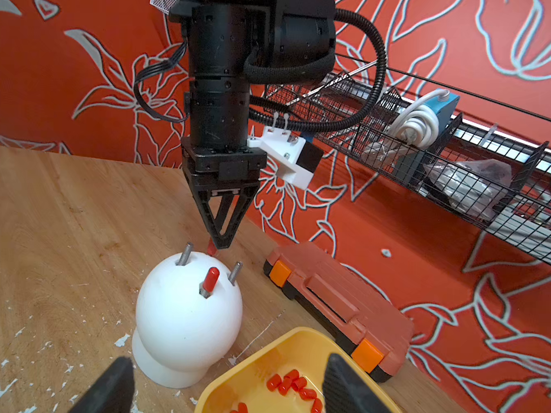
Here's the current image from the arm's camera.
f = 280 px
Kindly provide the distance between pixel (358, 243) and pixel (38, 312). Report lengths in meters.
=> 0.642 meters
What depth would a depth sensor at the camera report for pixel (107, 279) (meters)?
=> 0.346 meters
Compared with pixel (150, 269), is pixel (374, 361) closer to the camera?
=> No
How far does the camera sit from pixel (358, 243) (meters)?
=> 0.713 meters
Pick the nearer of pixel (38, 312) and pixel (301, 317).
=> Pixel (38, 312)
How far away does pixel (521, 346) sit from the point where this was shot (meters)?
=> 0.572 meters
